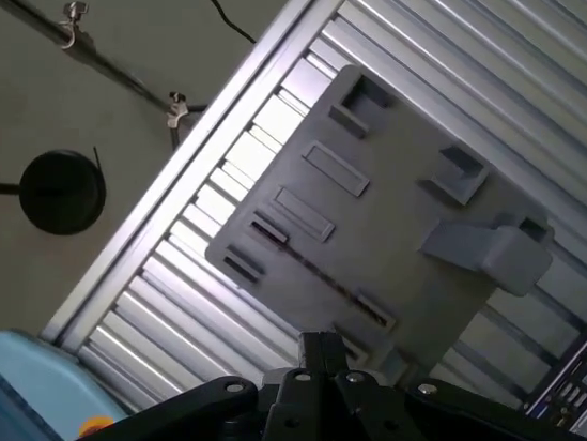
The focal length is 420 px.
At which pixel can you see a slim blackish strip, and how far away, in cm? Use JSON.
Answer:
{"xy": [268, 231], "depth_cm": 34.7}

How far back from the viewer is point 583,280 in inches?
14.33

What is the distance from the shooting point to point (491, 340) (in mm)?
367

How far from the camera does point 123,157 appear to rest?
116.1 centimetres

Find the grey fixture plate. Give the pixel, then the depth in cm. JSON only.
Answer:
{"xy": [391, 203], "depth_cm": 35.6}

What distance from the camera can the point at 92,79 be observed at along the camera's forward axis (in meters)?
1.16

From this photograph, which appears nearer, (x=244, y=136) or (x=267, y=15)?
(x=244, y=136)

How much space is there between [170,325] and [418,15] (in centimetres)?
34.2

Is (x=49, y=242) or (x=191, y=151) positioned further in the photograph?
(x=49, y=242)

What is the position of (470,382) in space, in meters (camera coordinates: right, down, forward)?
(0.154, 0.141, 0.369)

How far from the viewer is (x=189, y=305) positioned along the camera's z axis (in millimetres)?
368

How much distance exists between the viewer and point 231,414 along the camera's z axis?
0.347 feet

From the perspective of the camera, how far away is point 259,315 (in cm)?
36.8

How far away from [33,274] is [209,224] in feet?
3.50

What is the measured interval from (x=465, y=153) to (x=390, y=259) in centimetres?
10.3

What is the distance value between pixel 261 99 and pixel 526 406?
13.67 inches

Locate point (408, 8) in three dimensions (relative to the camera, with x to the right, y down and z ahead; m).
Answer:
(0.098, -0.180, 0.358)

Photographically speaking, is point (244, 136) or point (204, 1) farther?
point (204, 1)

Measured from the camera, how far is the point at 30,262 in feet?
3.87
